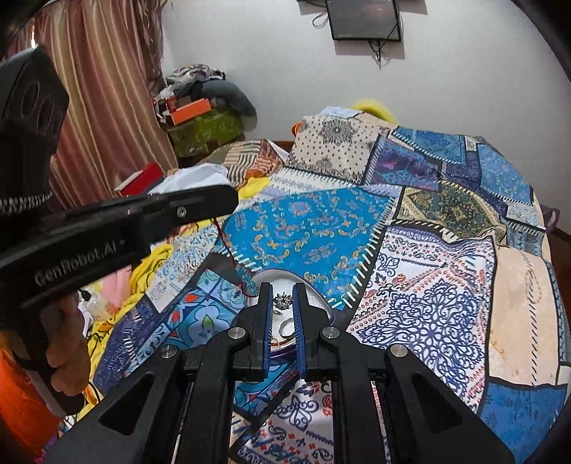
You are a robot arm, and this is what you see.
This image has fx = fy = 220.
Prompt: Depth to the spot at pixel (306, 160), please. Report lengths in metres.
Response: 0.560

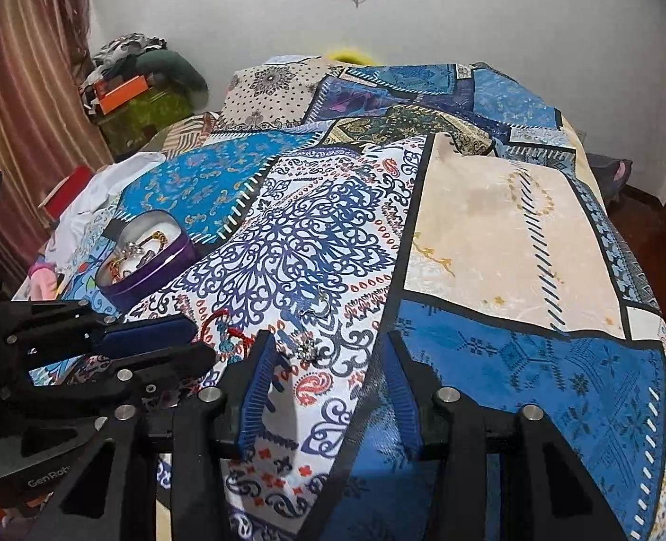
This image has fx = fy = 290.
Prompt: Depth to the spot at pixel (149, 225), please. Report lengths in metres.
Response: 0.243

